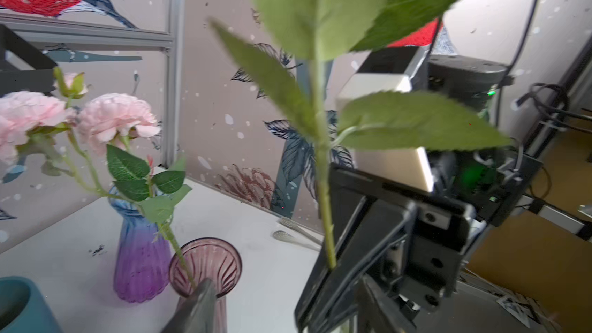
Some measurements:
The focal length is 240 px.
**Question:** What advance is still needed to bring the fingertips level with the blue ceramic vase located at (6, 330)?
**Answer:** Something like 0.068 meters.

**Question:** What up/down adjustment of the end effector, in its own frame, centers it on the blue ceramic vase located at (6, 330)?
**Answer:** In the end effector's frame, the vertical correction needed to align with the blue ceramic vase located at (6, 330) is 0.150 meters down.

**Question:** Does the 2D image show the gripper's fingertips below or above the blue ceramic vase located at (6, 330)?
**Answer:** The gripper's fingertips appear above the blue ceramic vase located at (6, 330) in the 2D image.

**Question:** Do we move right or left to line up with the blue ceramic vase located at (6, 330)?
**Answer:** For the blue ceramic vase located at (6, 330), it's left.

